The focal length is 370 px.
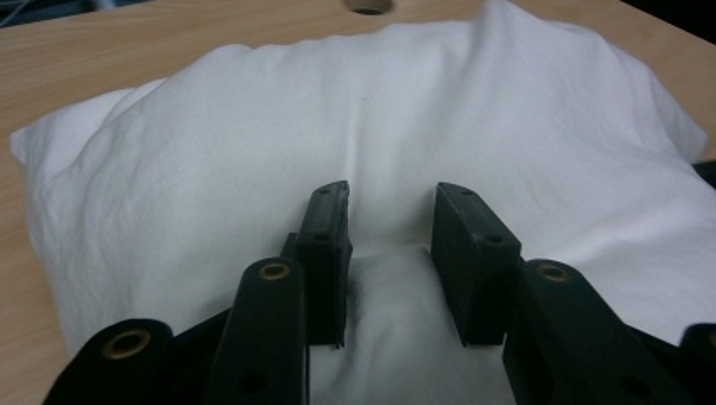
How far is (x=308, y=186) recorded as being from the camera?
0.400ft

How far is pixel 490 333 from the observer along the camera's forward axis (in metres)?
0.08

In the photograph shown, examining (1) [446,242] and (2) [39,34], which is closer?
(1) [446,242]

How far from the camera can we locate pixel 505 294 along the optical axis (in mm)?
77

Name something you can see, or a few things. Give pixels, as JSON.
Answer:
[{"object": "cloth", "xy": [423, 102]}]

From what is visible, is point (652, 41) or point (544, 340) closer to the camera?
point (544, 340)

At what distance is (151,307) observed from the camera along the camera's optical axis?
0.10 metres

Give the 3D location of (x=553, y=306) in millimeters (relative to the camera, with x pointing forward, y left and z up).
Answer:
(61, -33, -17)

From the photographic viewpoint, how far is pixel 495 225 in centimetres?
8.2

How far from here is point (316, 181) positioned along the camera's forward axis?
12.3cm

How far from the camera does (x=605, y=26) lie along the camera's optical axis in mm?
347

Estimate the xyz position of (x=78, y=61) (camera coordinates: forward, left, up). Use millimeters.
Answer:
(259, 199, 101)

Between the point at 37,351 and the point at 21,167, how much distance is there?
11.0 cm

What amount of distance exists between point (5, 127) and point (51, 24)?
123 mm

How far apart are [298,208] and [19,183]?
0.17 meters

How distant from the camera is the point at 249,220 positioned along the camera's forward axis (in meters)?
0.12

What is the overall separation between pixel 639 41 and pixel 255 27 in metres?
0.34

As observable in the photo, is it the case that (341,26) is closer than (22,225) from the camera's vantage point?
No
